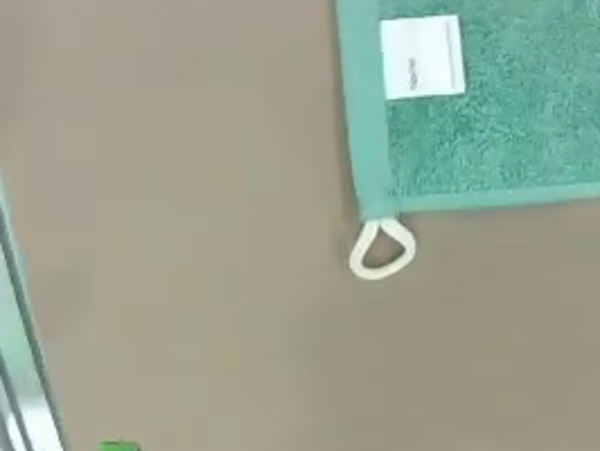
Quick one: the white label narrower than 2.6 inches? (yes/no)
Yes.
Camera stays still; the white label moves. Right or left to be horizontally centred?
Left.
